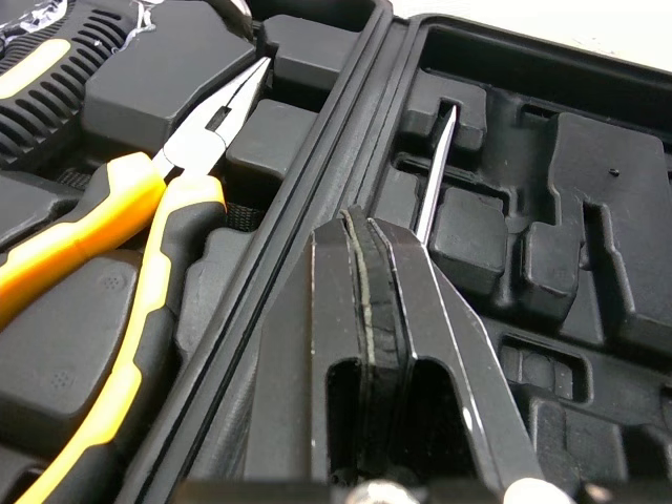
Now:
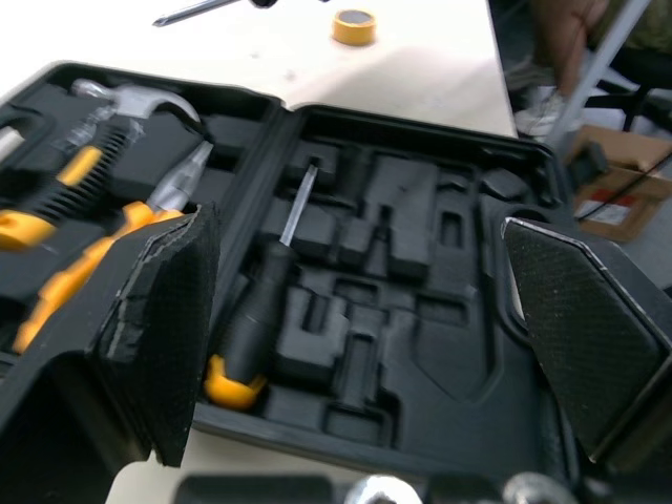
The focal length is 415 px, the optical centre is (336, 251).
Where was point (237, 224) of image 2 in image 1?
[325, 213]
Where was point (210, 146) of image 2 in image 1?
[267, 63]
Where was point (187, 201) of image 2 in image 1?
[224, 154]
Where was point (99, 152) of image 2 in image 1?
[66, 48]
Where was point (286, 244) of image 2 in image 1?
hidden
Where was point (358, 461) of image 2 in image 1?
out of view
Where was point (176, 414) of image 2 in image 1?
on the gripper
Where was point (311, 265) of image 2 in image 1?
hidden
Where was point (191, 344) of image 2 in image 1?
on the gripper
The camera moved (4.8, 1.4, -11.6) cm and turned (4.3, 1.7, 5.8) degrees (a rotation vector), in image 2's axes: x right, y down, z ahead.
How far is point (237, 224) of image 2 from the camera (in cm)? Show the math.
In image 1: (325, 213)
Lens distortion: small
Without the rotation = (325, 213) rotated by (-4.3, -1.7, -5.8) degrees = (311, 246)
Disparity in x = 311 - 237 = 74 px
Pixels from centre = 311 - 336 = -25 px
Depth = (focal length · move right - pixels from centre · move ahead) / disparity = (415 · 4.8 - (-25) · (-11.6)) / 74 = (1992 - 290) / 74 = 1702 / 74 = 23.0 cm
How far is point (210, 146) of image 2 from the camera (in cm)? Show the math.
In image 1: (267, 63)
Lens distortion: small
Without the rotation = (267, 63) rotated by (-4.3, -1.7, -5.8) degrees = (240, 107)
Disparity in y = 107 - 146 = -39 px
Pixels from centre = 107 - 251 = -144 px
Depth = (focal length · move down - pixels from centre · move ahead) / disparity = (415 · 1.4 - (-144) · (-11.6)) / (-39) = (581 - 1670.4) / (-39) = -1089.4 / (-39) = 27.9 cm
